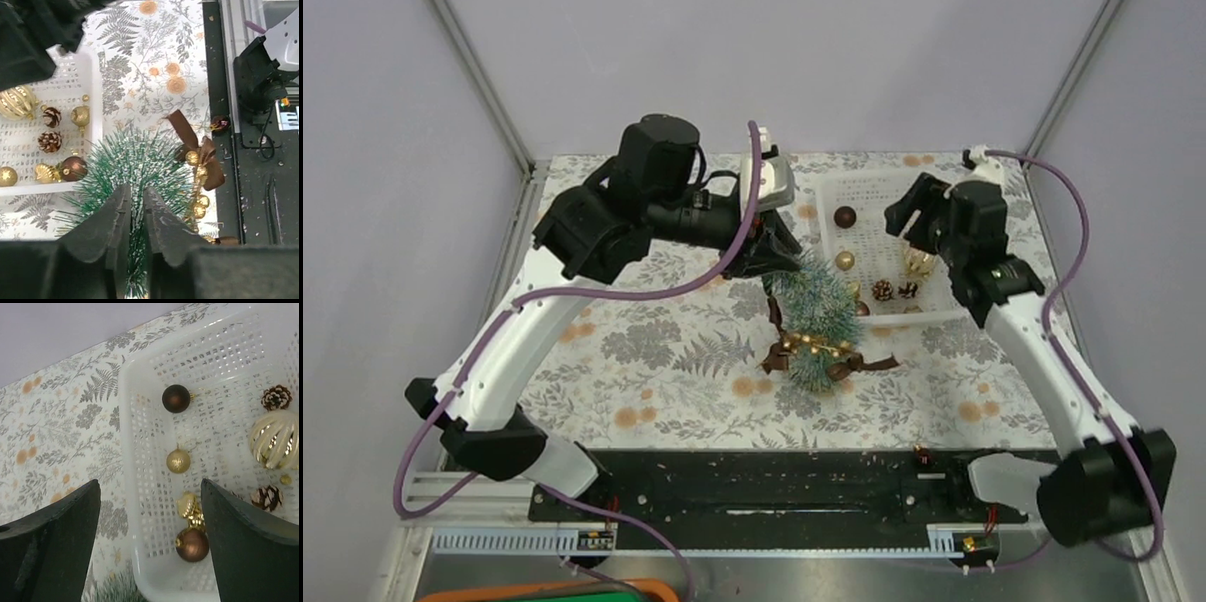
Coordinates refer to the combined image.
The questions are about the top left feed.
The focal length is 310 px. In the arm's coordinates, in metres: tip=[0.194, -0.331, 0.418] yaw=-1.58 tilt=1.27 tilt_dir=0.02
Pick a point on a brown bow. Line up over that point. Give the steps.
Brown bow: at (191, 137)
Where the gripper would land: (155, 258)
Gap right in the image: about 0.048 m
Gap up in the image: about 0.121 m
Image right, in the arm's axes = (cos(yaw), sin(yaw)) = (cos(-1.58), sin(-1.58)) = (-0.009, -1.000)
Image up, in the arm's axes = (-sin(yaw), cos(yaw)) = (1.000, -0.009)
Move = gap right * image right + gap up * image up = 0.048 * (-0.009, -1.000) + 0.121 * (1.000, -0.009) = (0.121, -0.049) m
Target = tip + move = (0.194, -0.331) + (0.121, -0.049) = (0.315, -0.380) m
Length of the move = sqrt(0.121^2 + (-0.049)^2) = 0.131 m
Lined up before moving (within 0.02 m)? 0.131 >= 0.02, so no
